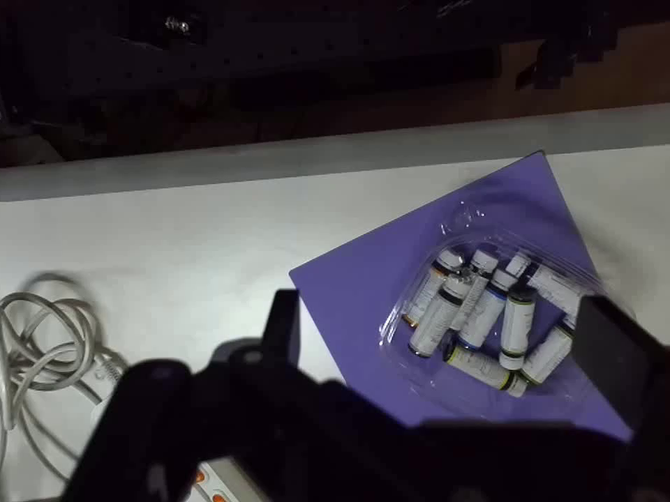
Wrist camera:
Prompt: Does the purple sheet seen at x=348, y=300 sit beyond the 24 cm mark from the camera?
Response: yes

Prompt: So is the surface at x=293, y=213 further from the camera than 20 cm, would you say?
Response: yes

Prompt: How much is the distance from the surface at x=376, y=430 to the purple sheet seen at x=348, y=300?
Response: That's roughly 41.6 cm.

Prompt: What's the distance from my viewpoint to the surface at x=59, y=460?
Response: I'd say 59.6 cm.

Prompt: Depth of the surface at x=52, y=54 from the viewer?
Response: Somewhere near 49.1 cm.

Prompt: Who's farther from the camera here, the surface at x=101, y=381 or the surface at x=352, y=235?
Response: The surface at x=101, y=381 lies farther out.

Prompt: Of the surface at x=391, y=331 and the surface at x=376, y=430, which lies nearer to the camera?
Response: That would be the surface at x=376, y=430.

